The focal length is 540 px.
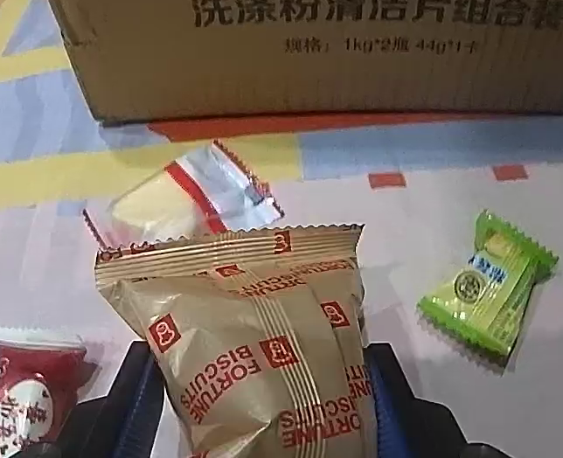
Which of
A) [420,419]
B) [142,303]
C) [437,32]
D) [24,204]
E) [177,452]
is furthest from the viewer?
[24,204]

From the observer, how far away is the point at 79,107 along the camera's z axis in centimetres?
23.1

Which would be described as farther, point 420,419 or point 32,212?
point 32,212

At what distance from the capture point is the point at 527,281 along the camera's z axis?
6.10 inches

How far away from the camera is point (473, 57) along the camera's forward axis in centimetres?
18.5

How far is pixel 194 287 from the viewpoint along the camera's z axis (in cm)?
11.5

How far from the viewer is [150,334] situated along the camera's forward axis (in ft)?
0.361

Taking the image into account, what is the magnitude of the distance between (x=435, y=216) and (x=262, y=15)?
0.092 metres

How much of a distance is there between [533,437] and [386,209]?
92 millimetres

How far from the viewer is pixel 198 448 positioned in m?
0.098

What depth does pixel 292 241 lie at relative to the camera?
13.0 centimetres

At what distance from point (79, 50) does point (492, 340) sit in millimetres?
173

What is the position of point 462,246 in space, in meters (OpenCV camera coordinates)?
(0.062, 0.006, 0.177)

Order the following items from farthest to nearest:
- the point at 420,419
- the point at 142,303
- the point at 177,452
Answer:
the point at 177,452
the point at 142,303
the point at 420,419

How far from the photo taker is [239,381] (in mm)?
99

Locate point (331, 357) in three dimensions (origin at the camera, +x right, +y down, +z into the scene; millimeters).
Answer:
(10, 26, 105)

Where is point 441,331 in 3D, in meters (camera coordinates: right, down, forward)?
(0.050, 0.032, 0.160)

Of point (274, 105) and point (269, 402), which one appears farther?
point (274, 105)

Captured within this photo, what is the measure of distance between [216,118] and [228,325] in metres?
0.130

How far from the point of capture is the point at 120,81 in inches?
7.75

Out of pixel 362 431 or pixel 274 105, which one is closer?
pixel 362 431

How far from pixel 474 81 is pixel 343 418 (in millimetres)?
150

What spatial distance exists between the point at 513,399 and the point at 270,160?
12.2 centimetres
